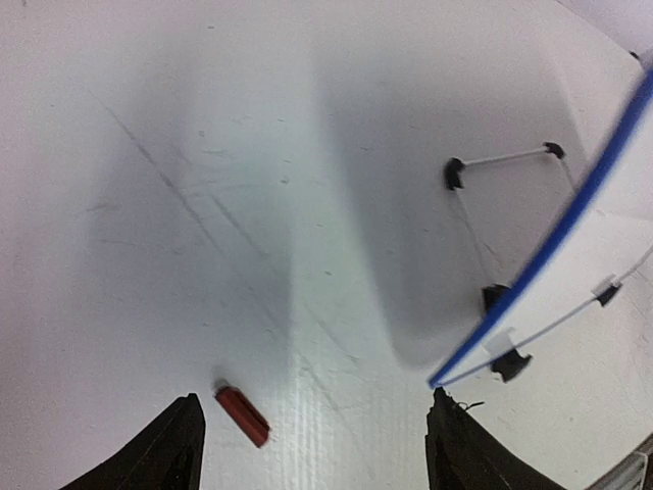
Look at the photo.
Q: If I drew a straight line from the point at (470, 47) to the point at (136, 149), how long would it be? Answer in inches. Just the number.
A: 12.5
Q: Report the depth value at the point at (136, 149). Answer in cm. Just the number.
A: 20.0
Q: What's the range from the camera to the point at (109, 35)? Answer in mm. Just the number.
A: 206
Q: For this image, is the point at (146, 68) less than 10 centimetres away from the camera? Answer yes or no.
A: no
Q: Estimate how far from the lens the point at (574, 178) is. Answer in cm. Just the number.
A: 30.1
